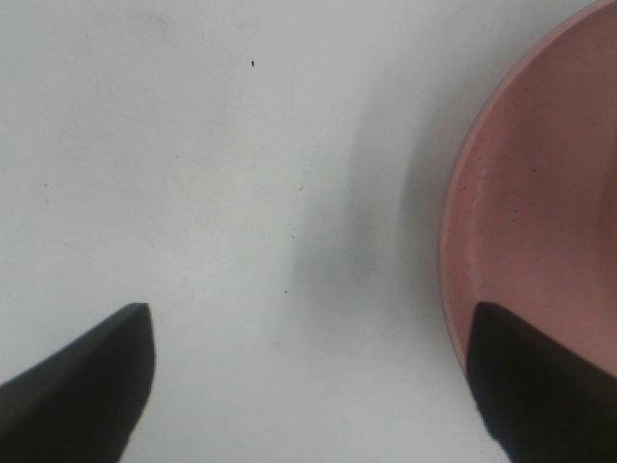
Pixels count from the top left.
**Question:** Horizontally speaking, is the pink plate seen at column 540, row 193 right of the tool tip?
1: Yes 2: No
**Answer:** 1

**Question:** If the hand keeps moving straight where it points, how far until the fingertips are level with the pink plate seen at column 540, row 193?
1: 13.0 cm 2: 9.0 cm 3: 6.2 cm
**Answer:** 2

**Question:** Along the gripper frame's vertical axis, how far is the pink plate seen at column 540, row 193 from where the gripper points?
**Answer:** Up 0.7 cm.

